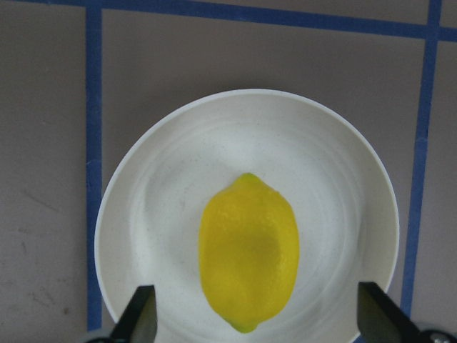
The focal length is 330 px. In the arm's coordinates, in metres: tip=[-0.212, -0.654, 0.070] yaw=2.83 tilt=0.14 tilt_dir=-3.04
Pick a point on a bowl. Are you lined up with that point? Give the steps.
Bowl: at (280, 136)
Where the gripper would land: (247, 277)
Offset right in the image ≈ 0.033 m
Offset up in the image ≈ 0.078 m
Image right, in the arm's axes = (cos(yaw), sin(yaw)) = (cos(2.83), sin(2.83)) = (-0.952, 0.307)
Image up, in the arm's axes = (-sin(yaw), cos(yaw)) = (-0.307, -0.952)
Move = offset right × image right + offset up × image up = 0.033 × (-0.952, 0.307) + 0.078 × (-0.307, -0.952) = (-0.055, -0.064) m
New position = tip + move = (-0.212, -0.654) + (-0.055, -0.064) = (-0.267, -0.718) m
Length of the move = √((-0.055)² + (-0.064)²) = 0.084 m
Lined up (within 0.02 m)? 0.084 ≥ 0.02, so no
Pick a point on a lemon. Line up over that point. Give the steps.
Lemon: at (248, 236)
Where the gripper would land: (247, 277)
Offset right in the image ≈ 0.000 m
Offset up in the image ≈ 0.022 m
Image right, in the arm's axes = (cos(yaw), sin(yaw)) = (cos(2.83), sin(2.83)) = (-0.952, 0.307)
Image up, in the arm's axes = (-sin(yaw), cos(yaw)) = (-0.307, -0.952)
Move = offset right × image right + offset up × image up = 0.000 × (-0.952, 0.307) + 0.022 × (-0.307, -0.952) = (-0.007, -0.021) m
New position = tip + move = (-0.212, -0.654) + (-0.007, -0.021) = (-0.219, -0.675) m
Length of the move = √((-0.007)² + (-0.021)²) = 0.022 m
Already lined up (within 0.02 m)? 0.022 ≥ 0.02, so no
